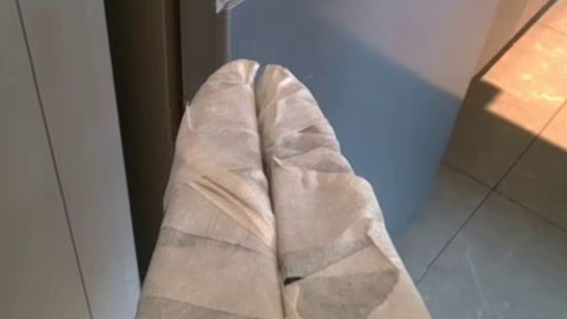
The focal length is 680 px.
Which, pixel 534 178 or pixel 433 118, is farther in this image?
pixel 534 178

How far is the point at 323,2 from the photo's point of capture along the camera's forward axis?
0.532 meters

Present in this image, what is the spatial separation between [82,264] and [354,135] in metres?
0.327

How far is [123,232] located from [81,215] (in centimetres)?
7.7

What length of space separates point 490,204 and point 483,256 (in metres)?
0.125

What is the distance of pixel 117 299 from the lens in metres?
0.686

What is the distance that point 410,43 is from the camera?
29.63 inches

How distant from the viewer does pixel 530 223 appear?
1.328 metres

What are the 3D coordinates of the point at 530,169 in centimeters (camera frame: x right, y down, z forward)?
(48.0, 1.7, 141.9)

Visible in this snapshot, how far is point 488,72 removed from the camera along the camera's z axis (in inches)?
63.20

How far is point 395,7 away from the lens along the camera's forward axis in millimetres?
666

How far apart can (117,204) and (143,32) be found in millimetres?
175

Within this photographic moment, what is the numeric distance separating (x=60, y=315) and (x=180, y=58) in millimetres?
271

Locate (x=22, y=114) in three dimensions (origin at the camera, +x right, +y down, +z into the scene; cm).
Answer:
(-17.5, -3.0, 43.4)

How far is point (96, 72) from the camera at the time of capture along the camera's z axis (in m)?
0.478

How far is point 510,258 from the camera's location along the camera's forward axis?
1.276m

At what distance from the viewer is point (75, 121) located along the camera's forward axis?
19.09 inches

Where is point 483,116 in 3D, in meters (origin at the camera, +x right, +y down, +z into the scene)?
(0.417, -0.094, 1.507)

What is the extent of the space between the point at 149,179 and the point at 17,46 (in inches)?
9.46
